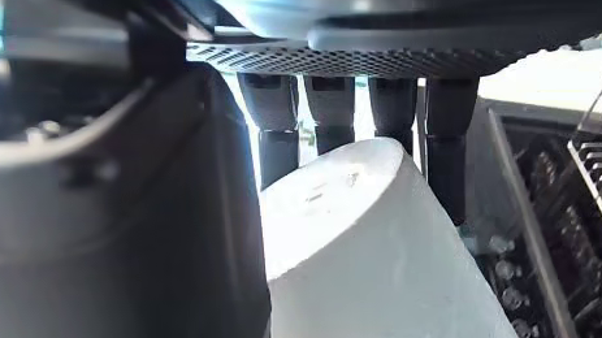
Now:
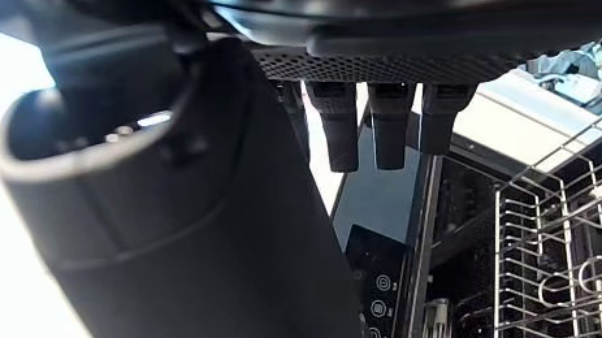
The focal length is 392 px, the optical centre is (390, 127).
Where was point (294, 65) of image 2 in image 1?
on the gripper
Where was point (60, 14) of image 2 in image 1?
moved
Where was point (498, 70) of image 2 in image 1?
on the gripper
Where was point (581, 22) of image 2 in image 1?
on the gripper
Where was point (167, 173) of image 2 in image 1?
on the gripper
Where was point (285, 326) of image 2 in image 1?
on the gripper
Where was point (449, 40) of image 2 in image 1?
on the gripper
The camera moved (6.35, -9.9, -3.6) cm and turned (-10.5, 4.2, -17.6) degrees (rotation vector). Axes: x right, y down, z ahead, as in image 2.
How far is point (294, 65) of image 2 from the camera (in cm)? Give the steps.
Match in image 1: it moves with the camera, so can't triangulate
Depth ≈ 8.9 cm
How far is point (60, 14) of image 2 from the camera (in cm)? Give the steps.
Match in image 1: it moved, so can't triangulate
Depth ≈ 5.2 cm
